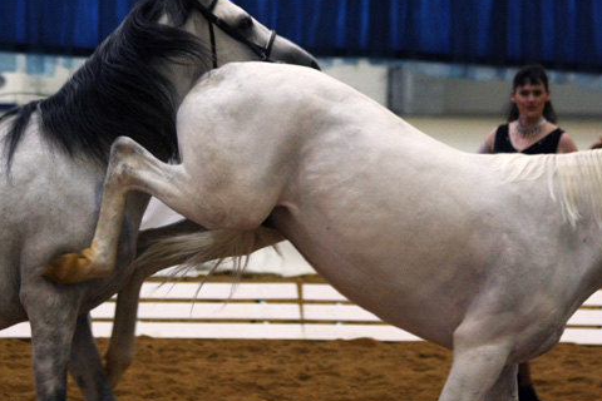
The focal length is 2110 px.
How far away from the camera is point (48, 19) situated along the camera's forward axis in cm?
2182

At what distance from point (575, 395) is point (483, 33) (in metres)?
11.6

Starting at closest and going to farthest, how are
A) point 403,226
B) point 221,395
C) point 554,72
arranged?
point 403,226
point 221,395
point 554,72

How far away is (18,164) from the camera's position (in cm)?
710

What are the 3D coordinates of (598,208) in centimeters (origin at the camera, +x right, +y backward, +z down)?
(97, -690, 3)

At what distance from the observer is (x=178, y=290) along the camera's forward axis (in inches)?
626

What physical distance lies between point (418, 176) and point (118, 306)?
160cm

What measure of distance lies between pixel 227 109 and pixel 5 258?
0.91 meters

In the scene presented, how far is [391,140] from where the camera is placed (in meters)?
6.80

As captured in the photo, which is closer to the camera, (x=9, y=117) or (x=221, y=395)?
(x=9, y=117)

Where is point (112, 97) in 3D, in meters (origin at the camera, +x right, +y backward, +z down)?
(-0.65, -7.26, -0.36)

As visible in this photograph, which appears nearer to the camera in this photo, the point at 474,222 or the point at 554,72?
the point at 474,222

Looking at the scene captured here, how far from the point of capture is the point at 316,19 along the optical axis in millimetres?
22507

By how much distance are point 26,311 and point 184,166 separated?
0.75 meters

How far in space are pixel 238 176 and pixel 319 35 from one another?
1591cm

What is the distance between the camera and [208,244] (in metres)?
7.38

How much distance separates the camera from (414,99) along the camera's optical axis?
4048cm

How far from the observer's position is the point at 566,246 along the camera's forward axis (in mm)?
6807

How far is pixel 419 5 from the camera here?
75.8ft

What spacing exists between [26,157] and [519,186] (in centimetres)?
166

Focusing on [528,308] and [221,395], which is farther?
[221,395]

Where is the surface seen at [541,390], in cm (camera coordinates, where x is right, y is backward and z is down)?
(143, -1254, 113)

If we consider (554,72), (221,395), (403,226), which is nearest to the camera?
(403,226)
